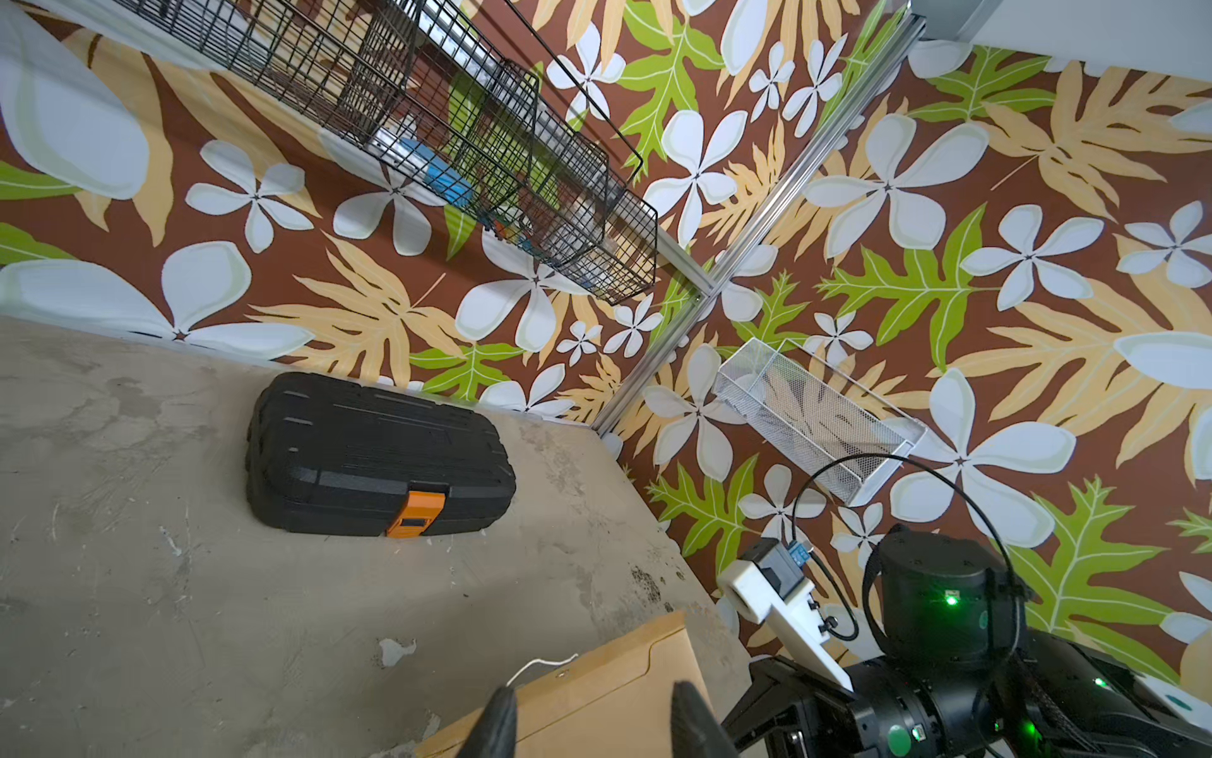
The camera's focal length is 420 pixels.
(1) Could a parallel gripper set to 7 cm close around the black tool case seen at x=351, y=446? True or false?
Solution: false
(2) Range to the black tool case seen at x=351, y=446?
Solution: It's about 366 mm away.
